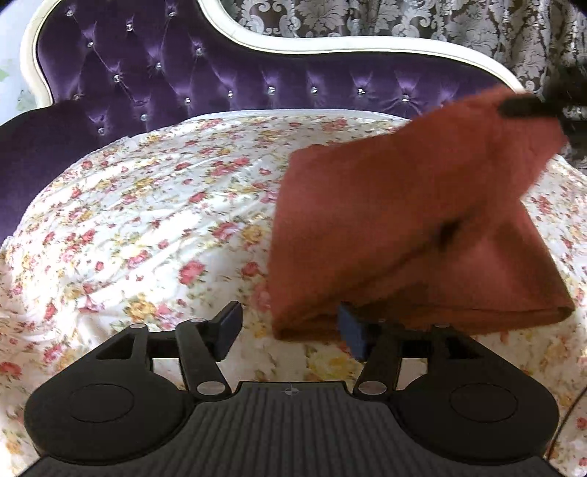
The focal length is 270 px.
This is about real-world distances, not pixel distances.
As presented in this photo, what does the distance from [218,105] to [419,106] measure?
443 millimetres

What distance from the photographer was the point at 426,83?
454 mm

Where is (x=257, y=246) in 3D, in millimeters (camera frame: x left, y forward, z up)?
(33, 247, -1)

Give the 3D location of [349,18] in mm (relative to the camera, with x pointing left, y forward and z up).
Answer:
(-125, 440, 506)

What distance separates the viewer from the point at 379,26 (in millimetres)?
433

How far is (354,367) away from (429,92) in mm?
561

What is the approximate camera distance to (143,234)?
10.37 inches

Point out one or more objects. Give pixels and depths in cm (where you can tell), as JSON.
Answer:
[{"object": "floral bedspread", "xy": [154, 219], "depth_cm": 27.8}, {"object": "rust pants", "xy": [421, 235]}, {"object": "purple tufted headboard", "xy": [183, 73], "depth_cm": 48.5}, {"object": "patterned curtain", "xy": [403, 22]}]

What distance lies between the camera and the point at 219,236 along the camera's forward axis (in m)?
0.26

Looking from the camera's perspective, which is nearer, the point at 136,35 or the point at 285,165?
the point at 285,165

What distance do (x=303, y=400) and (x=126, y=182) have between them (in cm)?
40.0

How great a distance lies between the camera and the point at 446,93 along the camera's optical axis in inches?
17.85

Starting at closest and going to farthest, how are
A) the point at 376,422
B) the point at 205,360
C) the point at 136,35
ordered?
the point at 376,422, the point at 205,360, the point at 136,35

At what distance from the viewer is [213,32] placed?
1.496ft

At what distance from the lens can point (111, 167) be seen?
368mm

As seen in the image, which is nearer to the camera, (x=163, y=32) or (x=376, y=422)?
(x=376, y=422)

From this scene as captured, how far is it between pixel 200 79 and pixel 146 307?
1.709 ft

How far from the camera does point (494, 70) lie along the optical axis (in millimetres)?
405
